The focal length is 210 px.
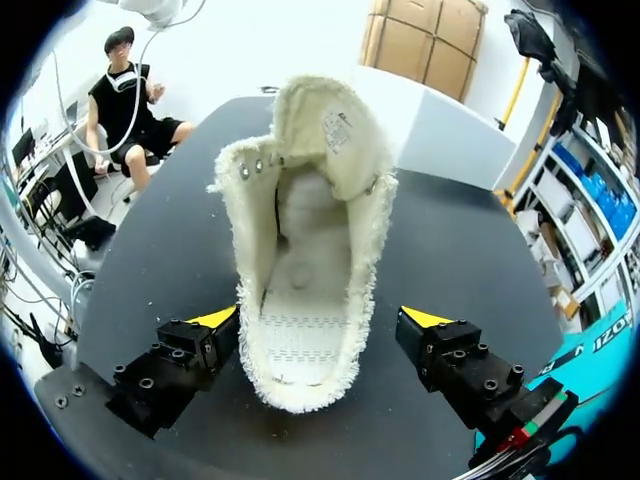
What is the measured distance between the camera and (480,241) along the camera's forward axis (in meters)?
0.246

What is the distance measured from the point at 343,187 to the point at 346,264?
0.063 metres

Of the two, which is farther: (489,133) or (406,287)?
(489,133)

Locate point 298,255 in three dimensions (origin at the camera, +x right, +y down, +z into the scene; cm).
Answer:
(-1.9, 1.5, 17.4)

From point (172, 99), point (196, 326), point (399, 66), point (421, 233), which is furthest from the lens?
point (172, 99)

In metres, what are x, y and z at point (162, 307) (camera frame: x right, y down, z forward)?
(-0.128, 0.056, 0.128)

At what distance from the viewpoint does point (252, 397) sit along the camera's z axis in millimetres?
104

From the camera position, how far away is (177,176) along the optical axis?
23.2 centimetres

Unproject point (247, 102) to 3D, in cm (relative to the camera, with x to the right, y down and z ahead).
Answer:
(-20.6, -37.5, 47.5)

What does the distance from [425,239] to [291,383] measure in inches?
8.05

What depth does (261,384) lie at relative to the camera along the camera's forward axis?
0.255ft

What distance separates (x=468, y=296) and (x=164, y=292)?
293 mm

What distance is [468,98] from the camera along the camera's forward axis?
101.8cm

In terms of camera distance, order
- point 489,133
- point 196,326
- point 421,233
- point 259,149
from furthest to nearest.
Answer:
1. point 489,133
2. point 421,233
3. point 259,149
4. point 196,326

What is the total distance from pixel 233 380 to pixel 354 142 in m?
0.176

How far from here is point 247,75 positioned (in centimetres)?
103.5

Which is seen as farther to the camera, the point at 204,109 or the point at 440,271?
the point at 204,109

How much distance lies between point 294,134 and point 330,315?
0.432 feet

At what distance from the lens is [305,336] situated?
0.424 feet

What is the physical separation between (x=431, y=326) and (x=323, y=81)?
0.474 ft

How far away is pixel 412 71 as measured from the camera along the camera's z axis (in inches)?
36.75

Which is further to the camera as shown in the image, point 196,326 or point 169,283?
point 169,283

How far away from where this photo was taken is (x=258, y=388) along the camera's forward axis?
0.254ft
